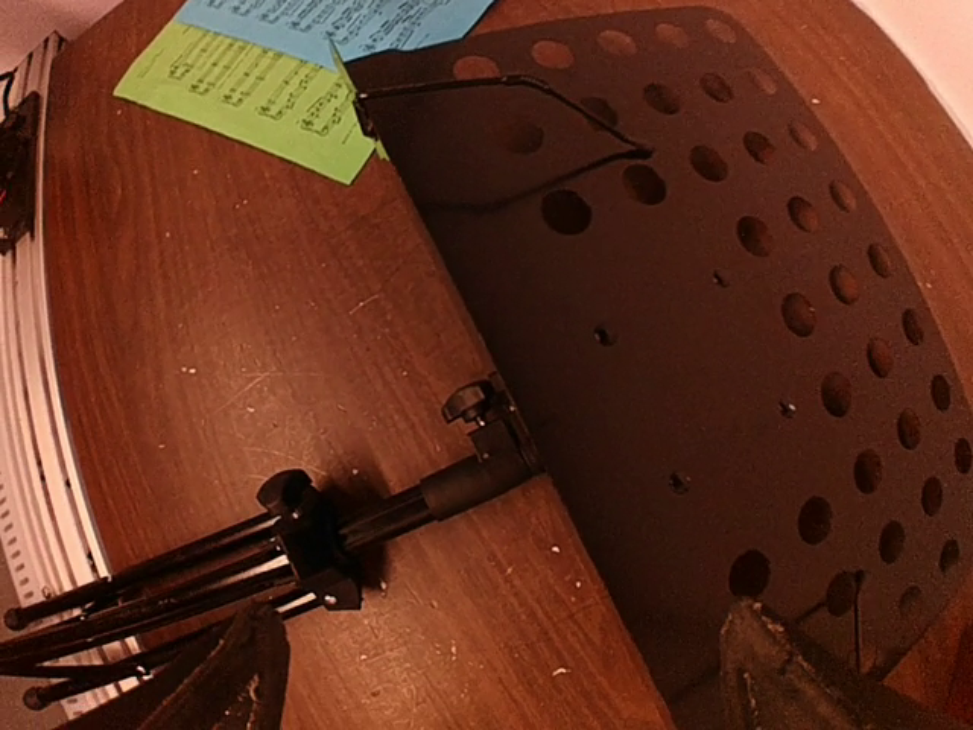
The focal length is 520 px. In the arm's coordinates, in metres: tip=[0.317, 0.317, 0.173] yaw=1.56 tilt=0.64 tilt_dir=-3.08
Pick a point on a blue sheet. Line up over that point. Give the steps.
Blue sheet: at (289, 26)
Where the gripper would land: (519, 544)
Offset right in the image ≈ -0.165 m
Offset up in the image ≈ 0.358 m
Image right, in the arm's axes = (cos(yaw), sin(yaw)) = (cos(1.56), sin(1.56)) = (0.011, 1.000)
Image up, in the arm's axes = (-sin(yaw), cos(yaw)) = (-1.000, 0.011)
Move = offset right × image right + offset up × image up = -0.165 × (0.011, 1.000) + 0.358 × (-1.000, 0.011) = (-0.360, -0.161) m
Target = tip + move = (0.317, 0.317) + (-0.360, -0.161) = (-0.043, 0.156) m
Distance to move = √((-0.360)² + (-0.161)²) = 0.394 m
Already lined up (within 0.02 m)? 0.394 ≥ 0.02, so no
